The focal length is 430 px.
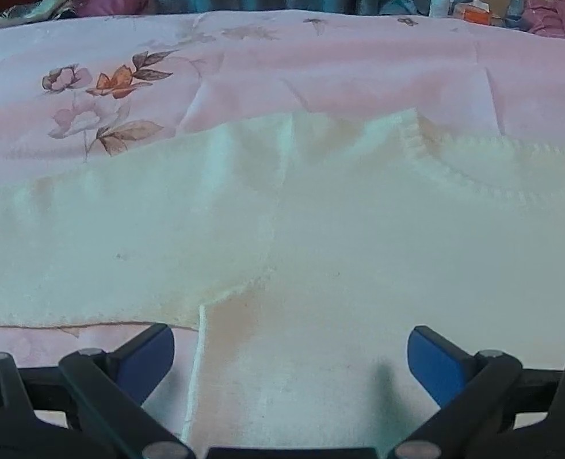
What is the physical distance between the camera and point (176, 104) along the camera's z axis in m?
0.316

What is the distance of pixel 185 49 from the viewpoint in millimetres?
372

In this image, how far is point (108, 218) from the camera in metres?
0.253

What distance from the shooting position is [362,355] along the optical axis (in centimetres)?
18.6

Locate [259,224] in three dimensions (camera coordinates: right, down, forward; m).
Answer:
(-0.013, -0.003, 0.239)

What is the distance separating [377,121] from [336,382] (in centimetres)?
19.4

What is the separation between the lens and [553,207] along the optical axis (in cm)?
24.0

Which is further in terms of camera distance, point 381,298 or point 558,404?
point 381,298

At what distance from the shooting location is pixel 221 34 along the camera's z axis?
39.3 centimetres

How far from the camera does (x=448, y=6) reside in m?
1.198

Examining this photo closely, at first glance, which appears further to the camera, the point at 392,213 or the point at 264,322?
the point at 392,213

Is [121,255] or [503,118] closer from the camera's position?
[121,255]

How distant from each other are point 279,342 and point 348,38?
31.0cm

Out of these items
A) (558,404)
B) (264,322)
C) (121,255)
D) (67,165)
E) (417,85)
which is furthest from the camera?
(417,85)

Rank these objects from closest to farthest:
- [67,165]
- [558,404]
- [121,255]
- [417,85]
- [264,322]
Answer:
[558,404]
[264,322]
[121,255]
[67,165]
[417,85]

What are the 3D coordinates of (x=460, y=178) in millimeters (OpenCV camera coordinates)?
(115, -33, 261)

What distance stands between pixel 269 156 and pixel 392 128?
0.301 feet

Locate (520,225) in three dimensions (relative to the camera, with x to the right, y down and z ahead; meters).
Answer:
(0.143, -0.002, 0.231)

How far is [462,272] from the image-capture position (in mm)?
211

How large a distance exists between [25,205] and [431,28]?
42.1 cm

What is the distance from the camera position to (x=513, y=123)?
307 mm

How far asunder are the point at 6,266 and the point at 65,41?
318mm

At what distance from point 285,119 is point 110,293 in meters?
0.168
